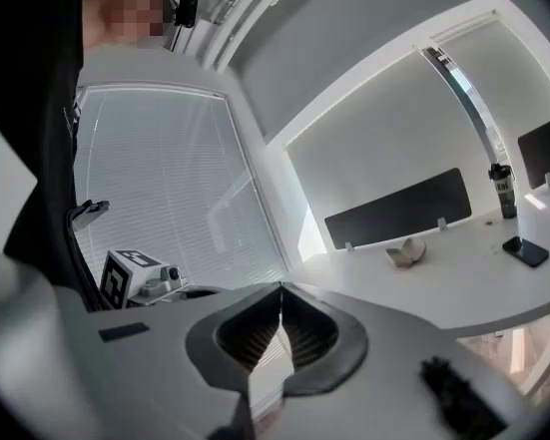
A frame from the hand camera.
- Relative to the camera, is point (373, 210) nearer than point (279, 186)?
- Yes.
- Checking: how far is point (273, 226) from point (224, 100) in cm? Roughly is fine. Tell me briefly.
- The distance of point (273, 226) from point (224, 100) is about 124 centimeters.
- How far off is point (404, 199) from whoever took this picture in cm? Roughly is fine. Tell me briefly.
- The camera sees point (404, 199) at a depth of 60 centimeters.
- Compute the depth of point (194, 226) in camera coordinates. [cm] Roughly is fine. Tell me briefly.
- The camera is separated from point (194, 226) by 79 centimeters.
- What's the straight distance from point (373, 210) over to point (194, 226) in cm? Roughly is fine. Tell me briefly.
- Point (194, 226) lies at a distance from point (373, 210) of about 100 centimeters.
